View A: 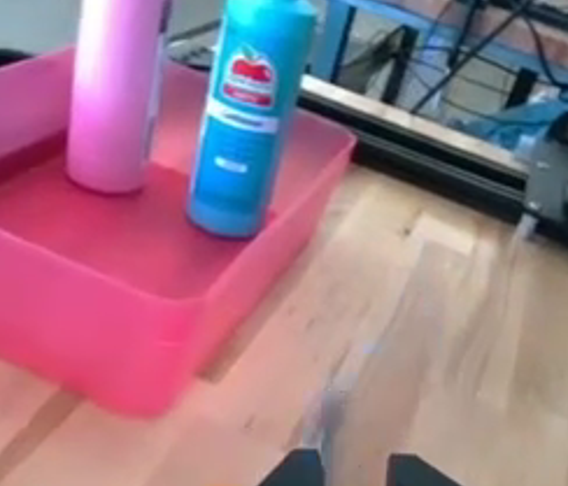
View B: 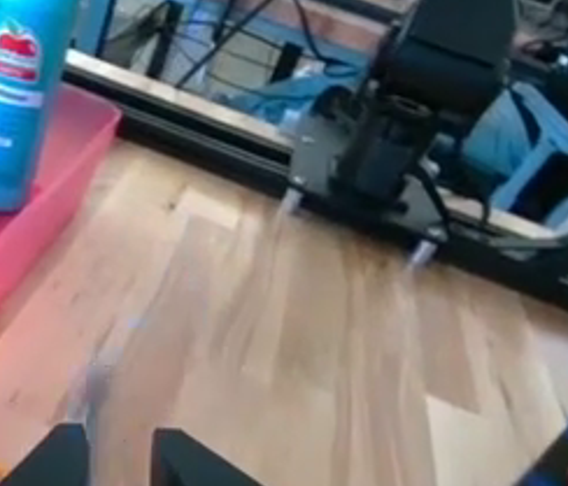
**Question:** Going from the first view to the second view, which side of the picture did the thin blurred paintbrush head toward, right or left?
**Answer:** Left.

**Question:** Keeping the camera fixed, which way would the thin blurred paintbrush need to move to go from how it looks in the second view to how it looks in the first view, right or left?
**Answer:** Right.

